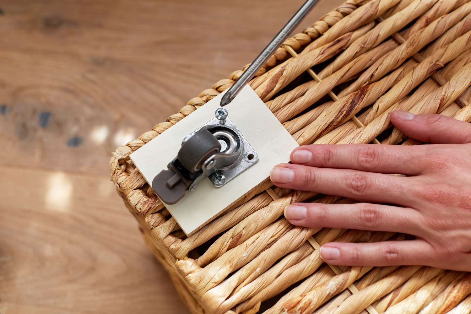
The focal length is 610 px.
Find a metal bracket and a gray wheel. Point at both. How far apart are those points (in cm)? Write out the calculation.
Metal bracket: pixel (238, 165), depth: about 32.9 cm
Gray wheel: pixel (198, 150), depth: about 29.6 cm
Gap across the image: about 2.1 cm
Depth gap = 32.9 - 29.6 = 3.3 cm
Straight-line distance = sqrt(gap across the image^2 + depth gap^2) = sqrt(2.1^2 + 3.3^2) = 3.9 cm
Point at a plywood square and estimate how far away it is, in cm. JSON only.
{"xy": [238, 186], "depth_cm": 32.8}
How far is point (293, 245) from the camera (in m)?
0.33
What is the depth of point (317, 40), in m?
0.36
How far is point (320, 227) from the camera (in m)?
0.33
